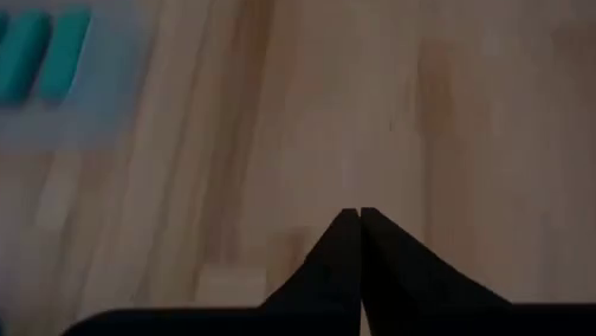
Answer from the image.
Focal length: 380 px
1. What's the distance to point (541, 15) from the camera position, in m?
That's 0.269 m.
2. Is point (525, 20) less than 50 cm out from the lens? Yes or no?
Yes.
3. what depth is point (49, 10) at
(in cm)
Maybe 32.8 cm.
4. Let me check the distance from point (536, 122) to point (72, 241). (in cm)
Estimated: 31.7 cm.
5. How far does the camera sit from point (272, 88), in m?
It's 0.279 m away.
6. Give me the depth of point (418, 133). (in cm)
25.3 cm.
